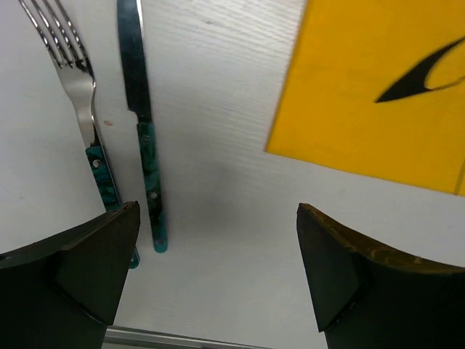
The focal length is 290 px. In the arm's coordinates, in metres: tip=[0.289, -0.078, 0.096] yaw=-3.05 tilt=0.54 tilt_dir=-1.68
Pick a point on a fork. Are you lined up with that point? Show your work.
Fork: at (51, 19)
Where the gripper would land: (208, 160)
Gap right in the picture ~ -0.100 m
Gap up in the picture ~ 0.099 m
Picture right, in the arm's axes = (cos(yaw), sin(yaw)) = (cos(-3.05), sin(-3.05)) = (-0.996, -0.091)
Picture up, in the arm's axes = (-sin(yaw), cos(yaw)) = (0.091, -0.996)
Move = gap right * picture right + gap up * picture up = -0.100 * (-0.996, -0.091) + 0.099 * (0.091, -0.996) = (0.109, -0.090) m
New position = tip + move = (0.289, -0.078) + (0.109, -0.090) = (0.398, -0.168) m
Length of the move = sqrt(0.109**2 + (-0.090)**2) = 0.141 m
Lined up (within 0.02 m)? 0.141 >= 0.02, so no
